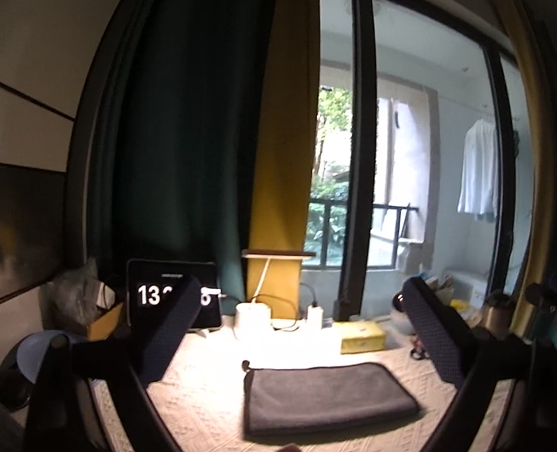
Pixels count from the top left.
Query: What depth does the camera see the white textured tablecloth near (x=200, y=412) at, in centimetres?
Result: 33.6 cm
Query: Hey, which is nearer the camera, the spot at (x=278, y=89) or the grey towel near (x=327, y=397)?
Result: the grey towel near (x=327, y=397)
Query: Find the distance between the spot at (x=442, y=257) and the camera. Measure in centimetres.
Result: 222.2 cm
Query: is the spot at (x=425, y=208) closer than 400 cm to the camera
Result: yep
